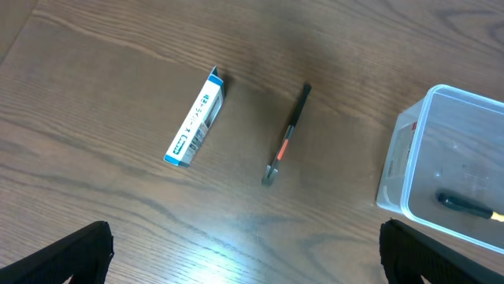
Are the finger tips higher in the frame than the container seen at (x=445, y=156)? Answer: No.
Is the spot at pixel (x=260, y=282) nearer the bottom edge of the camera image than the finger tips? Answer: Yes.
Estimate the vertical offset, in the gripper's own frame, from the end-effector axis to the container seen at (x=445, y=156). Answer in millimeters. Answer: 131mm down.
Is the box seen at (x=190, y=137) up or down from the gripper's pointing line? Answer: Down.
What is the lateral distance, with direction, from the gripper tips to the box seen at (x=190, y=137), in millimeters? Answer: 85mm to the left.
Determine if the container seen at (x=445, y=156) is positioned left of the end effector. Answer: No.
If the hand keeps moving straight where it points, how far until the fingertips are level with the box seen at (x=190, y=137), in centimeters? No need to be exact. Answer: 24cm.
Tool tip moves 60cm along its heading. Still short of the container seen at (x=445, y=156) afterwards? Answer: No.
